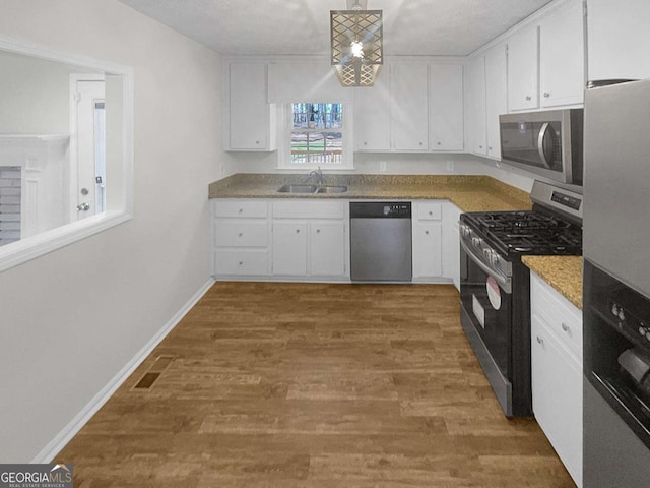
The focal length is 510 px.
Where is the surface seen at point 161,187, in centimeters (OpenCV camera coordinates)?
(-119, -41, 369)

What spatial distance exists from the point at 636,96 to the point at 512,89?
9.41 ft

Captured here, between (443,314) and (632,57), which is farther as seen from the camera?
(443,314)

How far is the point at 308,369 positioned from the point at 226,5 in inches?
92.9

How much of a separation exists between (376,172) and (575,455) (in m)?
4.11

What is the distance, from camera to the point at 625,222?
1.24m

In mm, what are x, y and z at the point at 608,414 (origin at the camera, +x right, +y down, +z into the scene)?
(783, 469, 1396)

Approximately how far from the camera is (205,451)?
7.66 ft

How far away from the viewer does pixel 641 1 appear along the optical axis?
2.05m

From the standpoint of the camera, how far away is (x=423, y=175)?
5703mm

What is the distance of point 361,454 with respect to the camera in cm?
231

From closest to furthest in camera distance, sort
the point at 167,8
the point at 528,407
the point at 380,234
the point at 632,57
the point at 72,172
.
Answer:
the point at 632,57
the point at 528,407
the point at 167,8
the point at 72,172
the point at 380,234

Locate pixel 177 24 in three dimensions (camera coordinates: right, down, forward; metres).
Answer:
(-1.08, -1.60, 3.70)

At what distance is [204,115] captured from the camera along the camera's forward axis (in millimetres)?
4699

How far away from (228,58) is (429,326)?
11.2ft

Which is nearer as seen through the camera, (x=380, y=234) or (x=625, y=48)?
(x=625, y=48)

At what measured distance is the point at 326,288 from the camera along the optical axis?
5.04 meters

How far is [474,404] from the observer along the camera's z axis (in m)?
2.76

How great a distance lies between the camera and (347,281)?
521cm

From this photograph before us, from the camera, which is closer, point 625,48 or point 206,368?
point 625,48

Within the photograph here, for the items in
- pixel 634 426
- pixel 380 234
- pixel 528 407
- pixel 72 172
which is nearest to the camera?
pixel 634 426

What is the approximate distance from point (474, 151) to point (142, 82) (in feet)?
10.4

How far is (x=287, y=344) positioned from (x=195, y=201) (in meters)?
1.68
